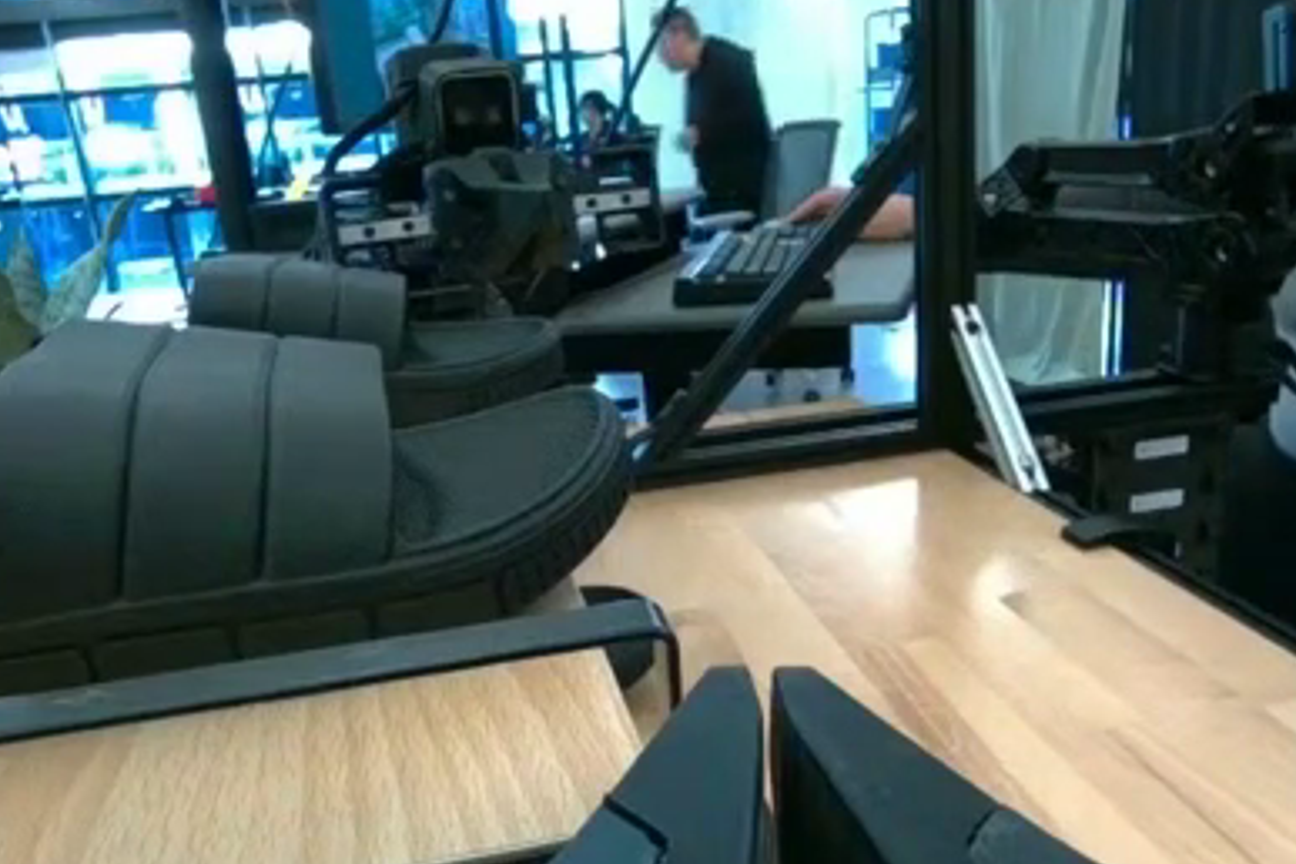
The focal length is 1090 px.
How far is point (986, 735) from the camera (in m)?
0.437
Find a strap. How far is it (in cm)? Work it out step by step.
Pixel: (289, 296)
Endpoints: (196, 283), (403, 323)
Span in pixels = √((403 - 196)² + (323 - 283)²) = 211 px
True span ≈ 7.8 cm
Depth = focal length × true span / span in pixels = 1090 × 7.8 / 211 = 40.3 cm
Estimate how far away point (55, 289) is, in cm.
57.2
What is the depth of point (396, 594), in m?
0.209
